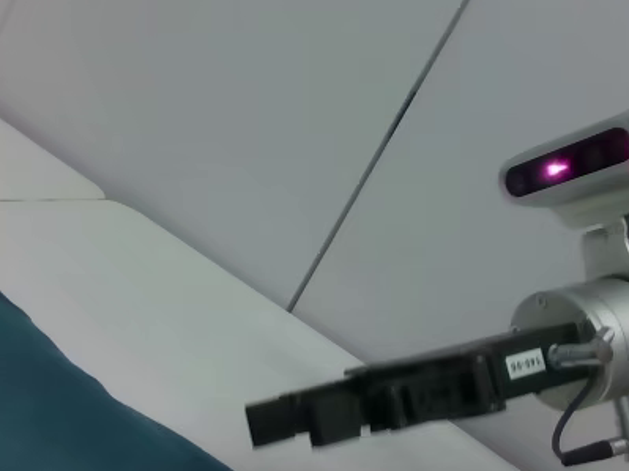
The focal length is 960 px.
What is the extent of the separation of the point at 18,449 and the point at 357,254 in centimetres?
44.6

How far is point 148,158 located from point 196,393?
13.78 inches

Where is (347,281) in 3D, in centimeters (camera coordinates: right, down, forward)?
(2.8, 3.9, 81.6)

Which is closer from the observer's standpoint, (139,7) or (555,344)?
(555,344)

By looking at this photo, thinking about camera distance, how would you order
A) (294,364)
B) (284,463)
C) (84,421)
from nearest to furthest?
(84,421) < (284,463) < (294,364)

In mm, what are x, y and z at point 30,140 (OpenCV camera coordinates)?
(-265, -89, 882)

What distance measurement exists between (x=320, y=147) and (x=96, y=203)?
0.197 meters

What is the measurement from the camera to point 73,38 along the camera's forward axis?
883 mm

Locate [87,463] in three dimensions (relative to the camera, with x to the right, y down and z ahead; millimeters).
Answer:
(-98, 99, 413)

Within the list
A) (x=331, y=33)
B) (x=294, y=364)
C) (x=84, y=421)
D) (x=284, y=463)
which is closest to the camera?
(x=84, y=421)

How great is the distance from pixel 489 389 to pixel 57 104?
0.608m

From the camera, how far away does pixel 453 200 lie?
0.787m

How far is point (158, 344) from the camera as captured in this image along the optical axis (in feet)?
1.977

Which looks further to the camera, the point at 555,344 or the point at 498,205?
the point at 498,205

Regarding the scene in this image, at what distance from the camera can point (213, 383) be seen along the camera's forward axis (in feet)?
1.943

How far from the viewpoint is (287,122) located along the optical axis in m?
0.825

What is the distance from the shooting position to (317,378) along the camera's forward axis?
71.0cm

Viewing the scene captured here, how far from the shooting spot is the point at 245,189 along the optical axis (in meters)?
0.839

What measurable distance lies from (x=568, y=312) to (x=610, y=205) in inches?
2.21

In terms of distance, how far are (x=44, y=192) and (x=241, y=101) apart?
0.191 meters

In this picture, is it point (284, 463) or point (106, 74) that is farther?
point (106, 74)

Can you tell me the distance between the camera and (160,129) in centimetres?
86.1

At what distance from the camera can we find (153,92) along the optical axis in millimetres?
861
